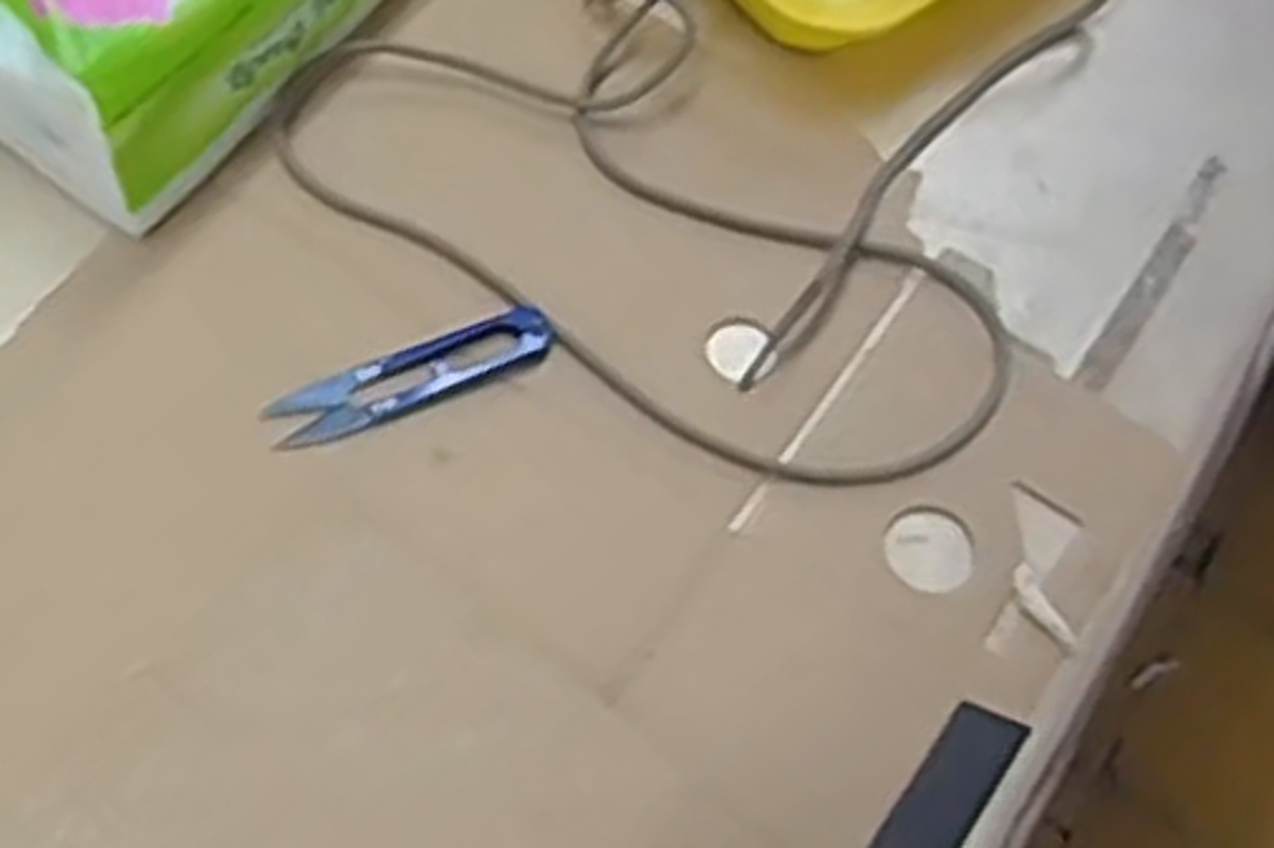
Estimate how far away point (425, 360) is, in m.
0.556
